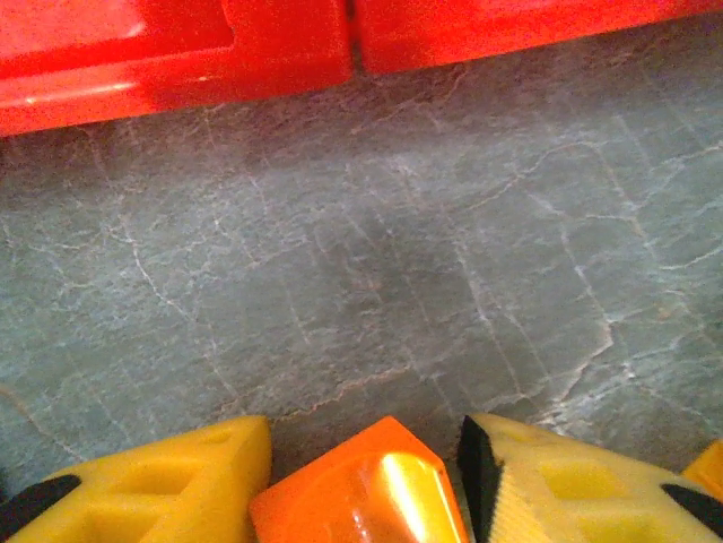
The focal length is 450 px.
Is it the small orange plastic brick at (359, 511) or the surface at (123, 301) that's closer to the camera? Answer in JSON. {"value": "small orange plastic brick at (359, 511)"}
Relative to the camera, is the surface at (289, 177) nearer than the red plastic three-bin tray at (170, 57)? Answer in JSON. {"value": false}
At what distance from the camera does the surface at (267, 417) appear in cm? Answer in JSON. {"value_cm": 9.5}
I want to know how far the surface at (173, 424) is from the camera. Use cm. Answer in JSON. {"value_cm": 9.8}
What is the distance between the camera and the surface at (64, 270) in cm? Answer in JSON. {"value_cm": 9.9}
Distance from the red plastic three-bin tray at (170, 57) to the small orange plastic brick at (359, 511) in cm? Answer in JSON. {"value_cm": 7.4}
How far back from the lens is the surface at (107, 238) in cm? Answer in JSON. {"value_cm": 9.8}
